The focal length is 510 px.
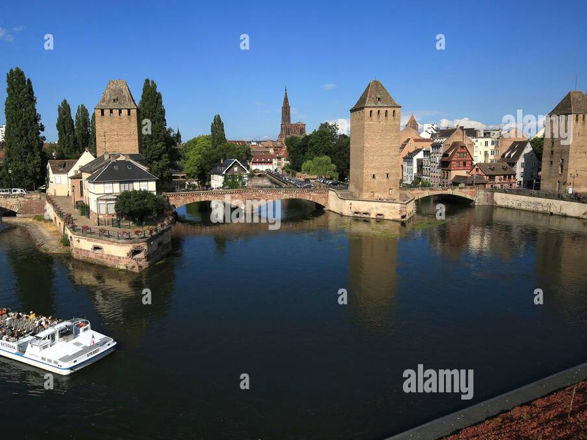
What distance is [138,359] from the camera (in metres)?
18.6

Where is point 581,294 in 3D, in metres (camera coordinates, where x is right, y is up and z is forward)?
(14.94, -3.95, 28.13)

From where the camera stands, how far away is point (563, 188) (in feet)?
209

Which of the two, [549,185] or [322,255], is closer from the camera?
[322,255]

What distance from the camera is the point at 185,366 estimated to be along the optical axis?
18191mm

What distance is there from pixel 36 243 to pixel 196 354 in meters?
25.8

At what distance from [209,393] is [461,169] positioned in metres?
72.4

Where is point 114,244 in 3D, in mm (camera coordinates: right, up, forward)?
(-11327, -1543, 31470)

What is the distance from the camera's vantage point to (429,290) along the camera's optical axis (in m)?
28.3

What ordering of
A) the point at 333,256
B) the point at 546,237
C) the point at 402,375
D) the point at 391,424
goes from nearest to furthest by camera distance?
the point at 391,424, the point at 402,375, the point at 333,256, the point at 546,237

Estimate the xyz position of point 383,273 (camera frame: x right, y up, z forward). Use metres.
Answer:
(5.52, -3.36, 32.27)

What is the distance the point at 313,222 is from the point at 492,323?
31321 mm

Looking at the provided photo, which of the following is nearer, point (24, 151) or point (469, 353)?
point (469, 353)

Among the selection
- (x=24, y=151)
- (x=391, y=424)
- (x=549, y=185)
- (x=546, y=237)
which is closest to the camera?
(x=391, y=424)

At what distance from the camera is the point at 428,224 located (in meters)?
52.8

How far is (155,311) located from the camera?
78.4 ft

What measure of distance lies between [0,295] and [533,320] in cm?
2628

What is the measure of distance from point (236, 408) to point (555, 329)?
1487cm

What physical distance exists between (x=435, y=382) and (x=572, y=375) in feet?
13.3

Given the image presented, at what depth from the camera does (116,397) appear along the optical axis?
15.9 meters

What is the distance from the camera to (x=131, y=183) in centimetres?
3829

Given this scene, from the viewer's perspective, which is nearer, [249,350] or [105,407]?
[105,407]

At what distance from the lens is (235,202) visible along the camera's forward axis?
60520 millimetres
